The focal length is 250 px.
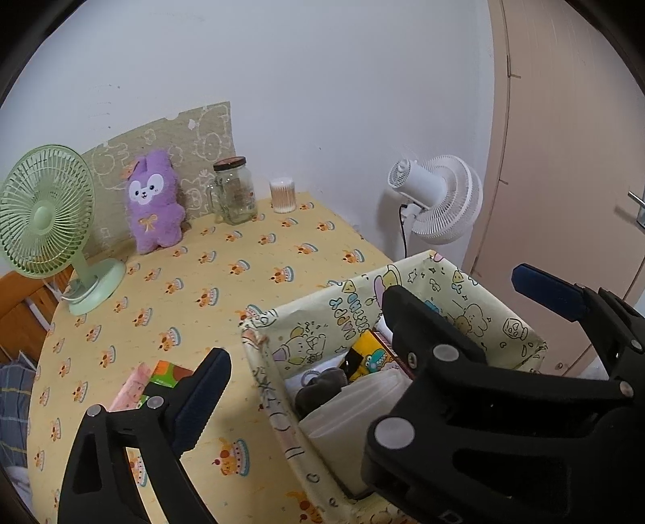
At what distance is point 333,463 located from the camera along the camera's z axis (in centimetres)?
12.5

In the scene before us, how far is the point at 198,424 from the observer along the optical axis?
2.93 inches

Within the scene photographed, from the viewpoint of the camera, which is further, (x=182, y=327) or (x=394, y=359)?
(x=182, y=327)

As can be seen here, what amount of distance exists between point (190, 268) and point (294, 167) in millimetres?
388

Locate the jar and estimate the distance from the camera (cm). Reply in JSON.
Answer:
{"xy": [235, 193], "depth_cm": 47.3}

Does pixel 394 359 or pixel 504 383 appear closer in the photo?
pixel 504 383

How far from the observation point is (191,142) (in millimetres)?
450

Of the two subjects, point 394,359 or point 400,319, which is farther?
point 394,359

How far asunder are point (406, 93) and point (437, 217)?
42.2 cm

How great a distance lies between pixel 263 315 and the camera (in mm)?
171

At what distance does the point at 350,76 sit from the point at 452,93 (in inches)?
17.64

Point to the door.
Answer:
(563, 161)

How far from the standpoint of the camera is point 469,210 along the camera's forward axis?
561 mm

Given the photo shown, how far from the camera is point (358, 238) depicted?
0.446 metres

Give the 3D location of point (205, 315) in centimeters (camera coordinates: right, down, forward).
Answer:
(-16.3, 4.6, 30.9)

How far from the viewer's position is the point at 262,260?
0.400 metres

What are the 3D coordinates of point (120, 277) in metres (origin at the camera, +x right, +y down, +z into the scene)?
(-0.419, -0.010, 0.381)

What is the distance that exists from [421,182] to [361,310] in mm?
521

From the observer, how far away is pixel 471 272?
3.889 ft
